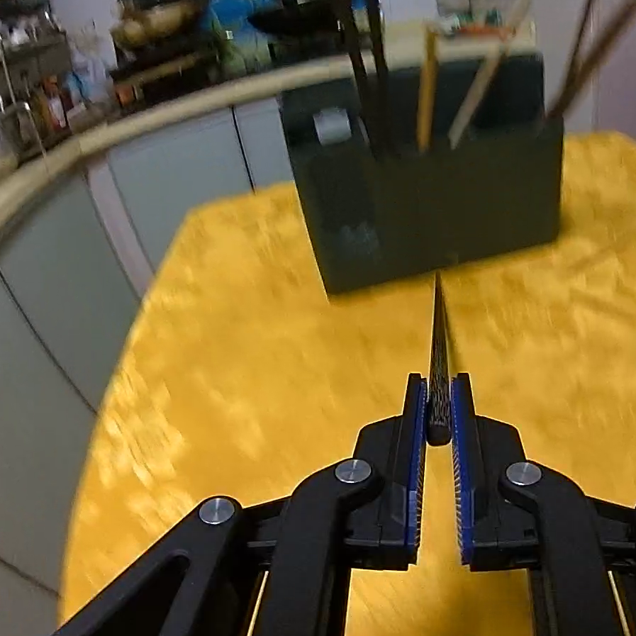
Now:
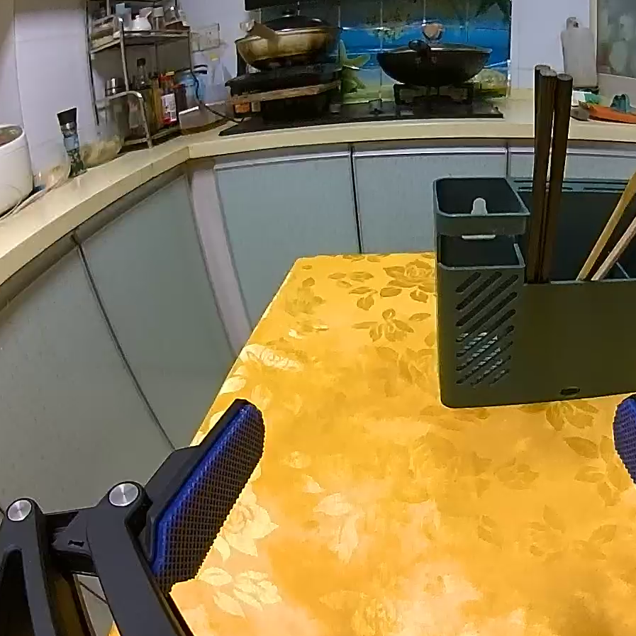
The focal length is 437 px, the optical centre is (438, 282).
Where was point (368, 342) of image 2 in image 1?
[258, 265]
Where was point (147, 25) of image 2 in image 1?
[25, 37]
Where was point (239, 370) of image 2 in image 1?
[143, 317]
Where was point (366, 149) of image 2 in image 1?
[248, 108]
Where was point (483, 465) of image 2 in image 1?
[370, 340]
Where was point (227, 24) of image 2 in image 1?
[101, 19]
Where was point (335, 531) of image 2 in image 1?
[240, 432]
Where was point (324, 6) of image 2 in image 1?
out of view
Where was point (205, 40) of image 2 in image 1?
[82, 39]
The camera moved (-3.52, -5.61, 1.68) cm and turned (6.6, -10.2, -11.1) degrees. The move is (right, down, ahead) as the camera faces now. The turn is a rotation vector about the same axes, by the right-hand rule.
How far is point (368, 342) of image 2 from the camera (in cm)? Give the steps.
Same point in image 1: (258, 265)
Lens distortion: too large to triangulate
Depth ≈ 41.8 cm
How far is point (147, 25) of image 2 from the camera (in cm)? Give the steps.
Same point in image 1: (25, 37)
Lens distortion: too large to triangulate
Depth ≈ 94.3 cm
